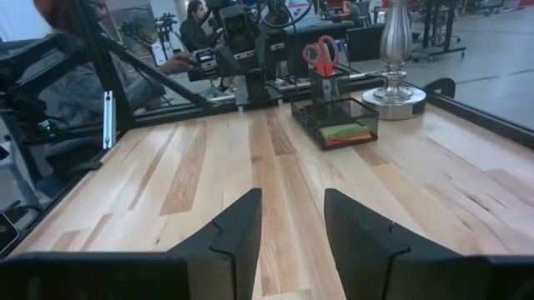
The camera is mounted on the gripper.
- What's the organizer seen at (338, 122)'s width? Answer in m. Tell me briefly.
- The real-world width of the organizer seen at (338, 122) is close to 0.147 m.
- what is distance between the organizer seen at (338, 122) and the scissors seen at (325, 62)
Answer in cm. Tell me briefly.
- The distance from the organizer seen at (338, 122) to the scissors seen at (325, 62) is 13.8 cm.
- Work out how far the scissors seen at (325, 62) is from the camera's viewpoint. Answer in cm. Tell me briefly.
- The distance from the camera to the scissors seen at (325, 62) is 54.5 cm.
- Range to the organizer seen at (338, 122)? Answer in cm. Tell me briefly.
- The range from the camera to the organizer seen at (338, 122) is 49.2 cm.
